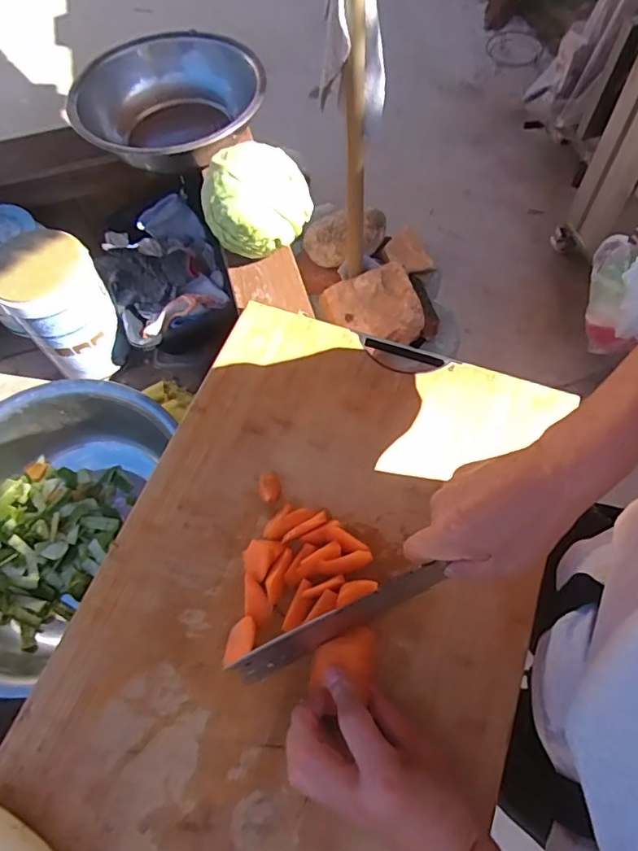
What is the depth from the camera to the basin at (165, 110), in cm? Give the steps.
Edges: (65, 103), (262, 103)
Physical size parallel to the image plane ≈ 26.2 cm
Size in pixels = 262 - 65 = 197 px
Focal length ≈ 530 px
Distance = focal length × physical size / size in pixels = 530 × 26.2 / 197 = 70.5 cm
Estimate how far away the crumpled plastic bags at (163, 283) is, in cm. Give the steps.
Edges: (140, 214), (196, 348)
Physical size parallel to the image plane ≈ 21.9 cm
Size in pixels = √((196 - 140)² + (348 - 214)²) = 145 px
Distance = focal length × physical size / size in pixels = 530 × 21.9 / 145 = 80.0 cm
